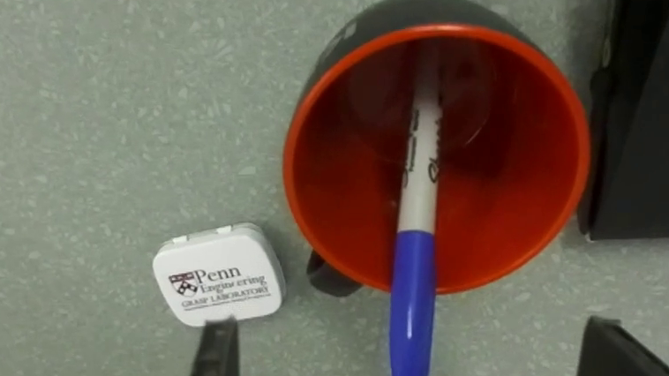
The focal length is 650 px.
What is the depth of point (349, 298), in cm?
33.3
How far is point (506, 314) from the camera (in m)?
0.33
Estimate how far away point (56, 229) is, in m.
0.33
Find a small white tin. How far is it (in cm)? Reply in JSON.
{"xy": [221, 274], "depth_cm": 31.5}
